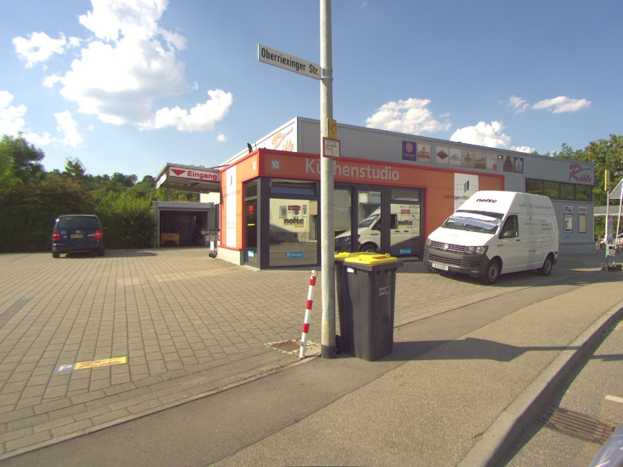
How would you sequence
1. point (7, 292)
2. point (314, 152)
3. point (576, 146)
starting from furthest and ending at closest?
point (576, 146) > point (314, 152) > point (7, 292)

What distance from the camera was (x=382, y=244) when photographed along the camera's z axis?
39.9ft

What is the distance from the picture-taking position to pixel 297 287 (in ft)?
26.2

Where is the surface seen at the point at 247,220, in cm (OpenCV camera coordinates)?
(-193, -37, 1180)

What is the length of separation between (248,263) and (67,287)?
470 cm

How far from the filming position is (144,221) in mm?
21119

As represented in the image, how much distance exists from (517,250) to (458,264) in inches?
76.2

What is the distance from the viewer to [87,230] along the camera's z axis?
1522cm

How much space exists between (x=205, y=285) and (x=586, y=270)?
40.8 feet

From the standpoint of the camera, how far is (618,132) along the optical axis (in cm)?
4321

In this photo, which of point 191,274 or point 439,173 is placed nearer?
point 191,274

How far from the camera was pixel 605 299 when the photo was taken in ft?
25.2

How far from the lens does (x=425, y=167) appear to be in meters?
13.0

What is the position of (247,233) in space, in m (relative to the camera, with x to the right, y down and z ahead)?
(-1.94, -0.01, 11.85)

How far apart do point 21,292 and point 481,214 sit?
10550mm

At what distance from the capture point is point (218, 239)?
14847 millimetres

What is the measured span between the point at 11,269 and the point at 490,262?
43.1 feet

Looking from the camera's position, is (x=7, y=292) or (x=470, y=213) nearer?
(x=7, y=292)

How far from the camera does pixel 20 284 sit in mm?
8440

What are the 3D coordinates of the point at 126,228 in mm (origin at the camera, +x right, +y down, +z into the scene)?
(-9664, -280, 20660)

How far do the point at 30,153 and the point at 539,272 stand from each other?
98.7ft

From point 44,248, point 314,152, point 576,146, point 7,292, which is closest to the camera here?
point 7,292

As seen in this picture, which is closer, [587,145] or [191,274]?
[191,274]
